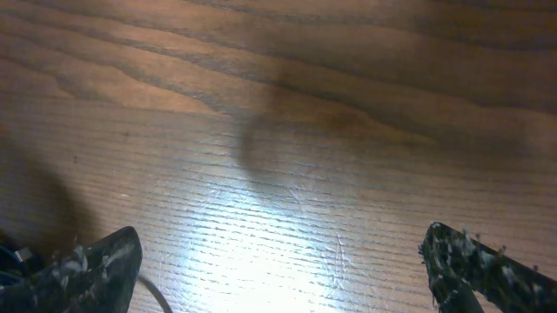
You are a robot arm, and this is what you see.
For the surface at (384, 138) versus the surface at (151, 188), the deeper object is the surface at (151, 188).
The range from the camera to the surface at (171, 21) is 15.1 centimetres.
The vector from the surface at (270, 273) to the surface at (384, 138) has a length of 9.4 centimetres.
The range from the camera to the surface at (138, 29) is 15.5 centimetres.
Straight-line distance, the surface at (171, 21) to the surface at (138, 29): 2.0 centimetres.
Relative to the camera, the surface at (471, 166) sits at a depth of 13.3 centimetres.
